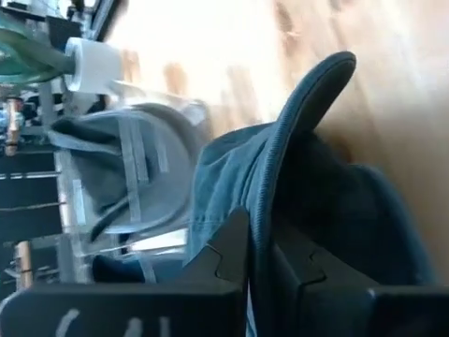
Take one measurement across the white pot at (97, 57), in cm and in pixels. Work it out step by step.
True size ≈ 9.3 cm
Edge pixels: (94, 41), (94, 93)
Apparent size = 93 - 41 = 52 px
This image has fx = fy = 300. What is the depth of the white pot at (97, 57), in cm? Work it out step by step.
Distance from the camera = focal length · true size / apparent size = 300 · 9.3 / 52 = 53.7 cm
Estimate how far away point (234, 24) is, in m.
0.331
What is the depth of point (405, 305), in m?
0.035
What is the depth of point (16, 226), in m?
3.597
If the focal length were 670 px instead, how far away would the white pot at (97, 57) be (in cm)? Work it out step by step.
Distance from the camera = focal length · true size / apparent size = 670 · 9.3 / 52 = 119.8 cm
